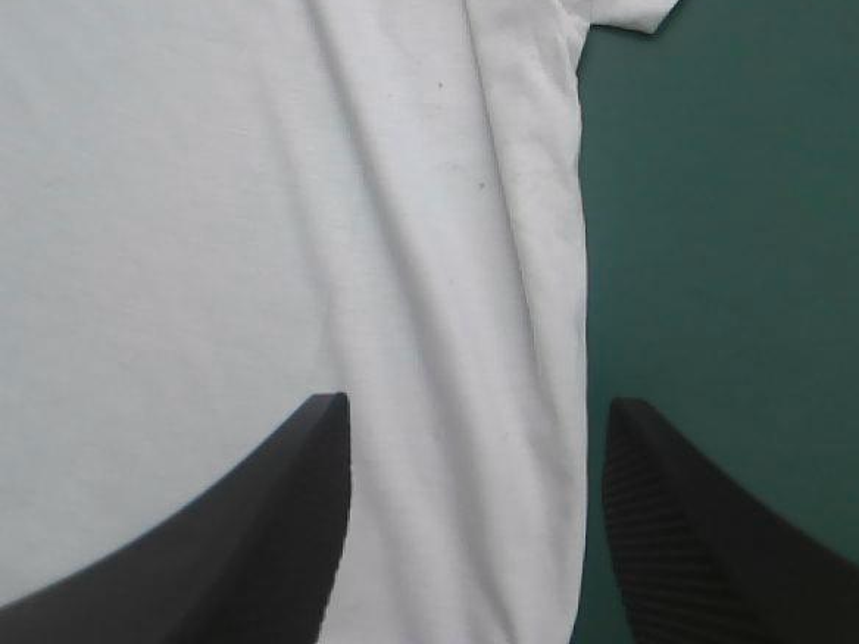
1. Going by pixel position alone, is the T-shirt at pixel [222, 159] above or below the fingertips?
above
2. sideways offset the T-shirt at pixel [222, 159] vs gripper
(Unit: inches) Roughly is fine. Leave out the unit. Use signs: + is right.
-5
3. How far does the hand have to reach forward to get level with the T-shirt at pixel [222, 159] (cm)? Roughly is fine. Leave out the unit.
25
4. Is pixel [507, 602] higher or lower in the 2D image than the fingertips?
lower
